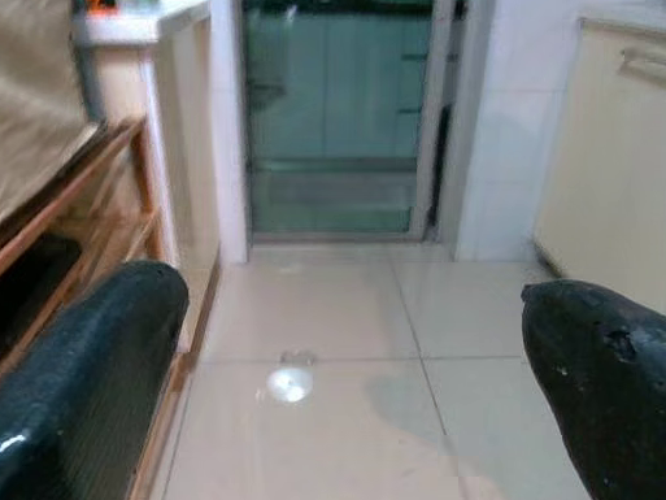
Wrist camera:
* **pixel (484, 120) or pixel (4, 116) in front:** Pixel (4, 116).
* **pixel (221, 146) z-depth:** 140.5 centimeters.
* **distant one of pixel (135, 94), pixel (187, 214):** Pixel (187, 214).
